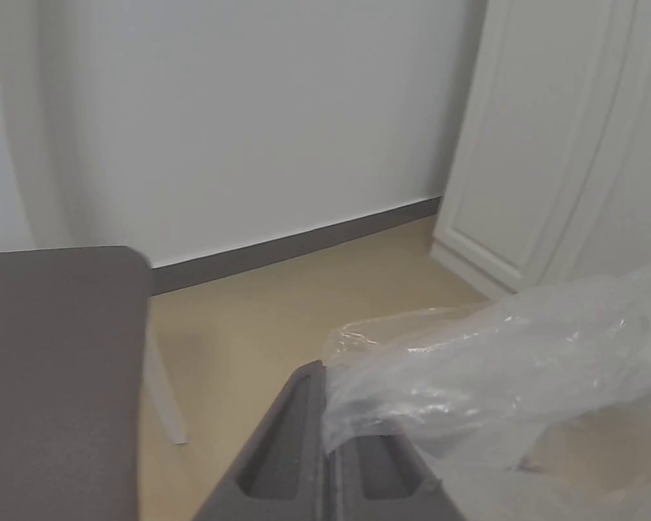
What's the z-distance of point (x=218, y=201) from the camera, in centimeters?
83.9 centimeters
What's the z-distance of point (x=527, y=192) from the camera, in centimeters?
81.0 centimeters
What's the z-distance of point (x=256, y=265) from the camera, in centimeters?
103.6 centimeters
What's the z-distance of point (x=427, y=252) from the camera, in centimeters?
122.6 centimeters
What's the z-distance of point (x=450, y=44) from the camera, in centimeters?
94.5 centimeters
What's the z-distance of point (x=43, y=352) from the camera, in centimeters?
21.7 centimeters
